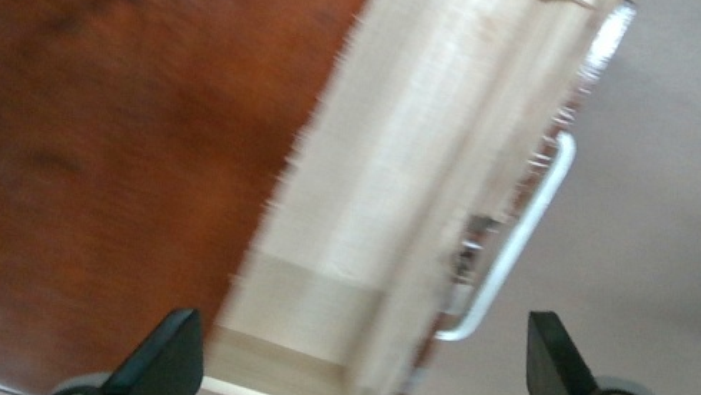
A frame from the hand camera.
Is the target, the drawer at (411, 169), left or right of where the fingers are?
Right.
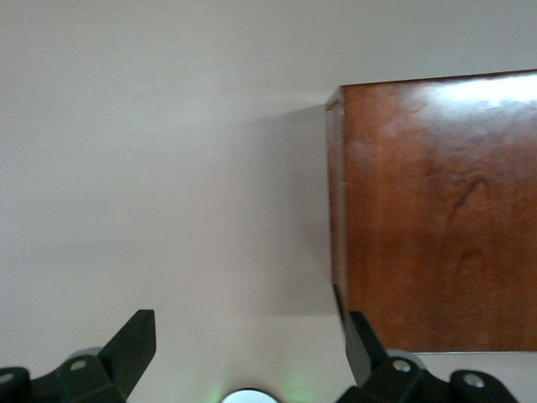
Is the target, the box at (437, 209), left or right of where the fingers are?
Right.
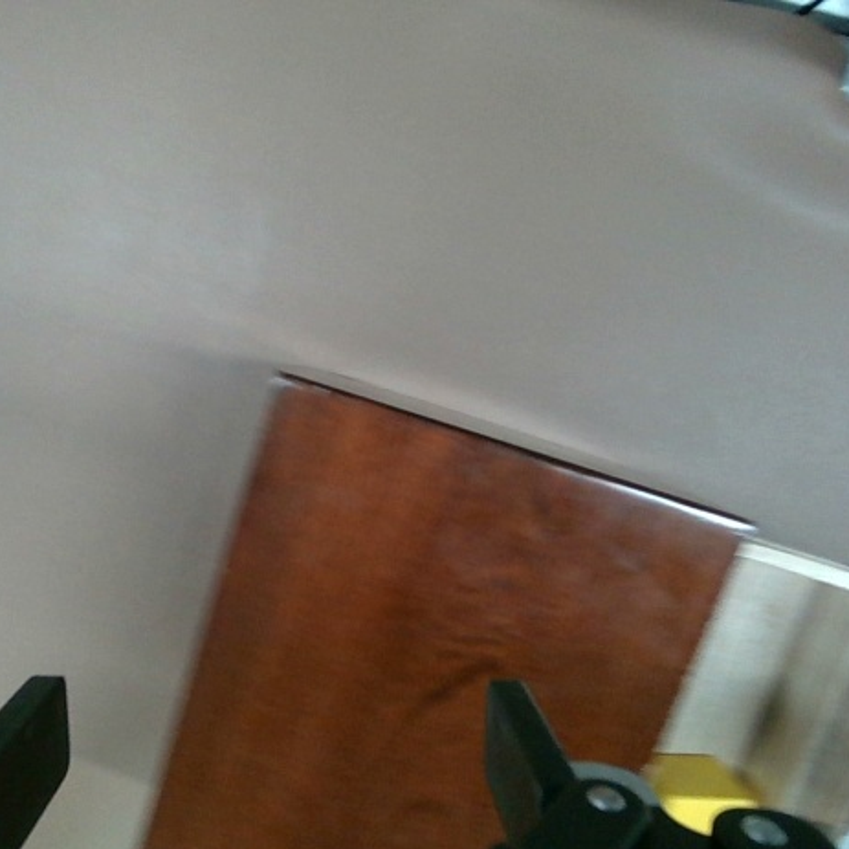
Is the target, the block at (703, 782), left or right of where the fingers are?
Right.
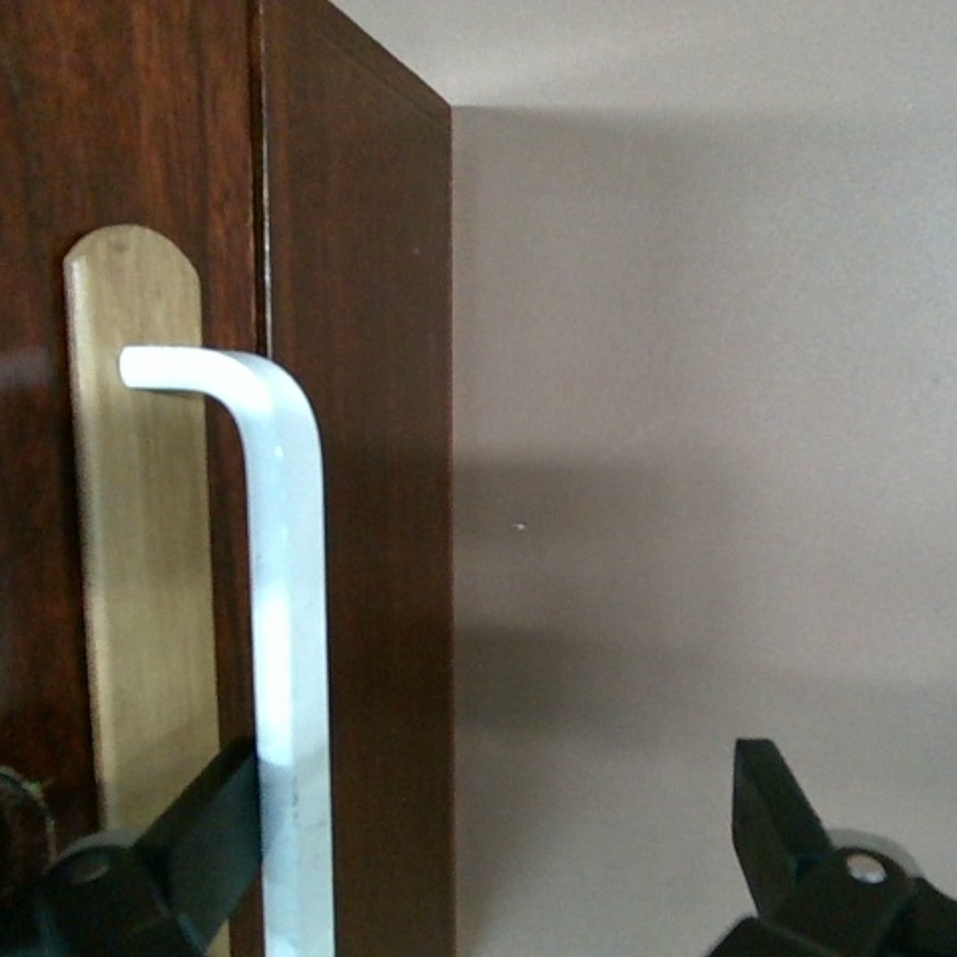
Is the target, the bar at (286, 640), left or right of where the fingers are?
Left.
